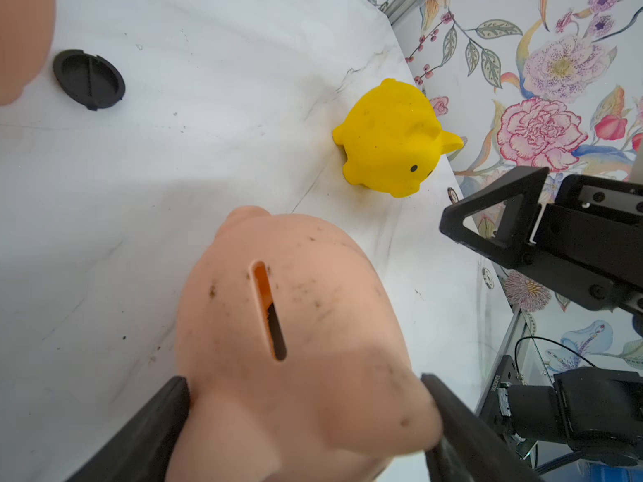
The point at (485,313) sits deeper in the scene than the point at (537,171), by 33.2 centimetres.
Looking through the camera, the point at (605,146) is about 54.7 centimetres away.
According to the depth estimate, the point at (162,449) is 7.7 centimetres from the camera.
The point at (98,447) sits 12.2 centimetres from the camera.
